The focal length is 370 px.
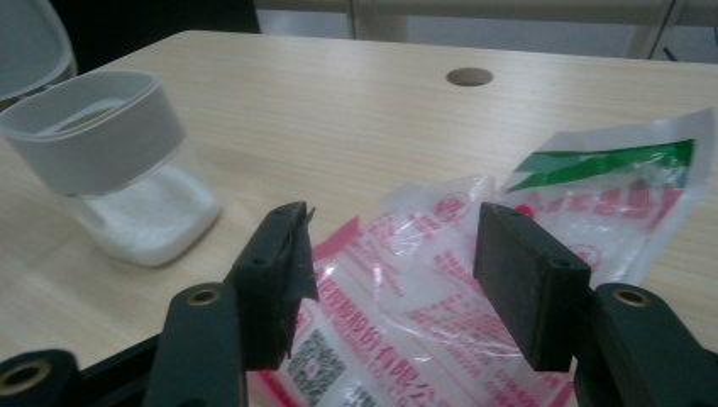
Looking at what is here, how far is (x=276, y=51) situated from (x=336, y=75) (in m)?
0.142

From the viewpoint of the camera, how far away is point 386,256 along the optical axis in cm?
16.8

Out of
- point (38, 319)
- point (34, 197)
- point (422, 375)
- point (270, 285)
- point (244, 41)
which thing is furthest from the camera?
point (244, 41)

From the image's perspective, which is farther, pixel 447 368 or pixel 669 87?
pixel 669 87

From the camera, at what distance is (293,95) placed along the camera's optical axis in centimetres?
42.1

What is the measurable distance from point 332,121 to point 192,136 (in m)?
0.148

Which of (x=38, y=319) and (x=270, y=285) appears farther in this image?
(x=38, y=319)

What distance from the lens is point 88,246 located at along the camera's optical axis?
274 millimetres

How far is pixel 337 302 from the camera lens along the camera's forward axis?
5.98 inches

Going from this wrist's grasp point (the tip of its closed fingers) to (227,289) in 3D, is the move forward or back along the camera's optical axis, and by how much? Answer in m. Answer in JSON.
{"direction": "back", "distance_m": 0.043}

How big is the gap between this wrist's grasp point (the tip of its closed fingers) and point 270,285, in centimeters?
5.0

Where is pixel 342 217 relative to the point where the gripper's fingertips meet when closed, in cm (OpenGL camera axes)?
(-2.0, -0.4, -15.1)

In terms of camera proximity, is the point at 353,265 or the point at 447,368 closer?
the point at 447,368

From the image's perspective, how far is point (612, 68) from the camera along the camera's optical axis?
0.385m

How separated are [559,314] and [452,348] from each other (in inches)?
2.61

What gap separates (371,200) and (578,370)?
8.24 inches

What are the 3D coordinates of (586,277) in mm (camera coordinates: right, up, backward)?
(42, -14, -67)

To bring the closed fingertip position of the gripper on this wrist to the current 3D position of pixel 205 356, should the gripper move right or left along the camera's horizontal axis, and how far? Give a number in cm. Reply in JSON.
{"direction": "left", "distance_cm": 3.1}

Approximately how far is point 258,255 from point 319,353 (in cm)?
8.2

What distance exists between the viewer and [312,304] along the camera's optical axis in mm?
156

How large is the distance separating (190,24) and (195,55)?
2.091 feet

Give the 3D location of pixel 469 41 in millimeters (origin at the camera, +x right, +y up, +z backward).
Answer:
(618, 896, -2030)

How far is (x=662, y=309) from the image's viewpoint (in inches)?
2.42

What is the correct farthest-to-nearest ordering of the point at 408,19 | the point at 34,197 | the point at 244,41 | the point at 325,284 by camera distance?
the point at 408,19
the point at 244,41
the point at 34,197
the point at 325,284

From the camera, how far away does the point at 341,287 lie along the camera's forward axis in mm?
156

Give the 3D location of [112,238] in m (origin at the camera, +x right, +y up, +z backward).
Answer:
(-0.158, -0.022, -0.235)

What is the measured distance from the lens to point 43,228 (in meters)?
0.297
